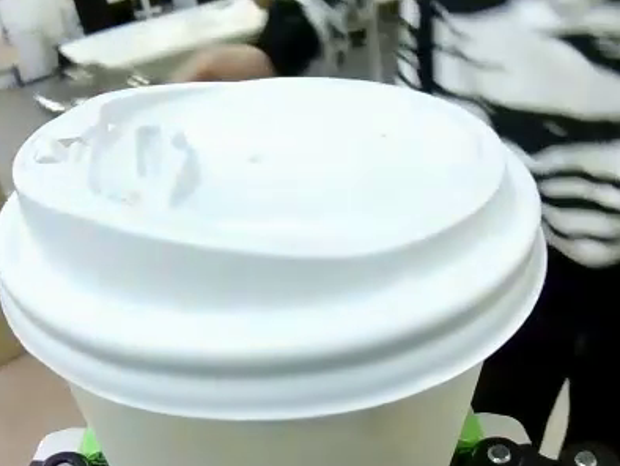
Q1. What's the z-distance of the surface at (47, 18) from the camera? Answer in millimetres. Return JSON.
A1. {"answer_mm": 5183}

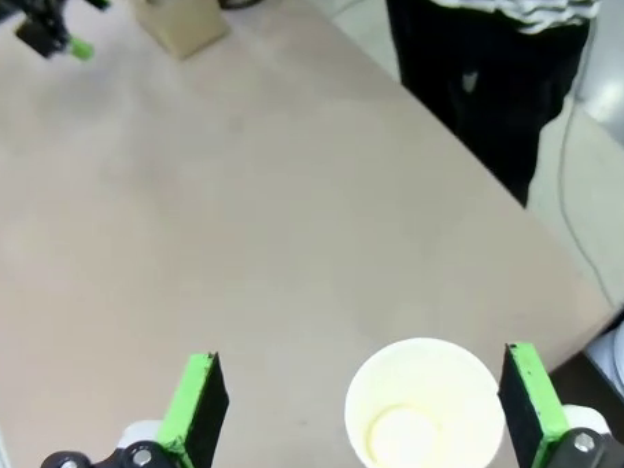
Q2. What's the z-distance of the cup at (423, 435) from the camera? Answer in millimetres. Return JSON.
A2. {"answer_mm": 305}

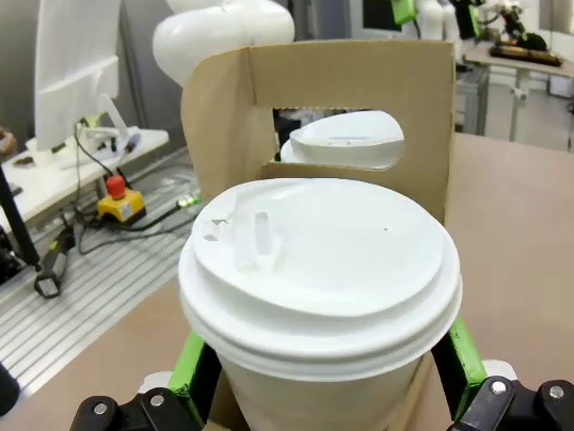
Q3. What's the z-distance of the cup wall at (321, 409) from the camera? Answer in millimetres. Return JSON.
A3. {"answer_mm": 89}

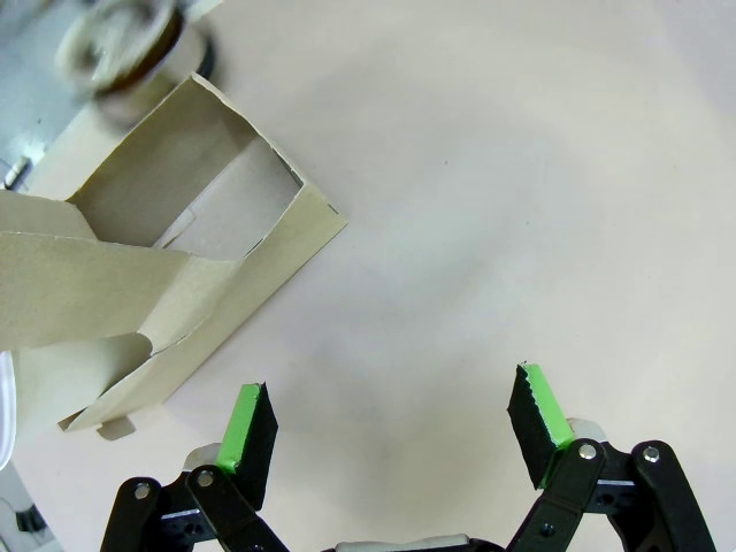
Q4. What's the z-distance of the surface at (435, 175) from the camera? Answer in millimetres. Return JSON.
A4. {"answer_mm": 238}

